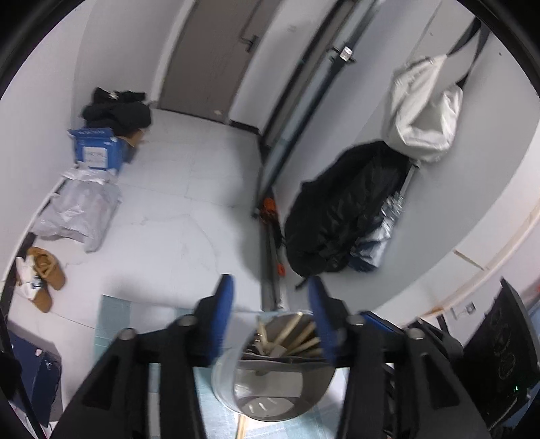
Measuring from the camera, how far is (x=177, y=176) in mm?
1179

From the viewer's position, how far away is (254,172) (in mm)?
1590

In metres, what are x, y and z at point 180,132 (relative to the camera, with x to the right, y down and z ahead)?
(-0.793, -0.884, 1.608)

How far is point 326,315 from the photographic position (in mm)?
90

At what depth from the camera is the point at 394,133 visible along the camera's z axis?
339 mm

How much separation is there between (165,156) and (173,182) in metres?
0.320

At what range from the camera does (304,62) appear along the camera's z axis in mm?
1439

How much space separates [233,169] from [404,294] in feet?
4.488

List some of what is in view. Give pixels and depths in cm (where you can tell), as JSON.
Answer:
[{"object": "pale teal mat", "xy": [111, 314], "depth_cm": 23.2}, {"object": "white bag", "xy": [425, 108], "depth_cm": 33.5}, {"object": "metal holder", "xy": [270, 388], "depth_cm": 24.4}, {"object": "grey plastic bag", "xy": [81, 213]}, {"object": "blue box", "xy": [96, 149]}, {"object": "black coat", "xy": [341, 216], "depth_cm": 48.8}]

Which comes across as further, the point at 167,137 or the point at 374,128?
the point at 167,137

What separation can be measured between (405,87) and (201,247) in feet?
3.104

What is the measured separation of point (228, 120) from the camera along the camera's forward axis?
2.107 m

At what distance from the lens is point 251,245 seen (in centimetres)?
105.8

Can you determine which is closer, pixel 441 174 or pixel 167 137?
pixel 441 174

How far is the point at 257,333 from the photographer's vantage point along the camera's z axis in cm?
16.7

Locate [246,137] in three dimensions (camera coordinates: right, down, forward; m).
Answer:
(-0.233, -0.977, 2.045)

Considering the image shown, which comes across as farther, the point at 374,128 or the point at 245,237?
the point at 245,237

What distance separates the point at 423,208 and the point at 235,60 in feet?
7.192
